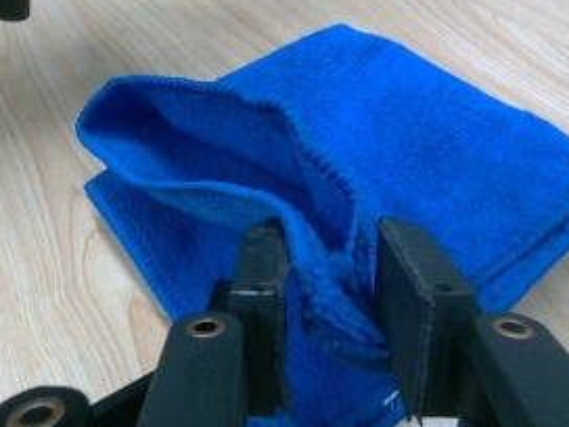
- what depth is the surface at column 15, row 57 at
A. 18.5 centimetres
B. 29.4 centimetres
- B
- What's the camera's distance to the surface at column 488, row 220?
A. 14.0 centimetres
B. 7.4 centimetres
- A
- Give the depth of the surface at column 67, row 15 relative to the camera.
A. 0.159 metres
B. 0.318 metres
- B
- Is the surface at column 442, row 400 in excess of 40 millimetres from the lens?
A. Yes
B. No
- A
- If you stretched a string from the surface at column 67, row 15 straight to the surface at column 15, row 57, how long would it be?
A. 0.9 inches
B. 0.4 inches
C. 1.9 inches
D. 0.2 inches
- C
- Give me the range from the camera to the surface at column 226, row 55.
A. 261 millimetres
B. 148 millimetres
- A
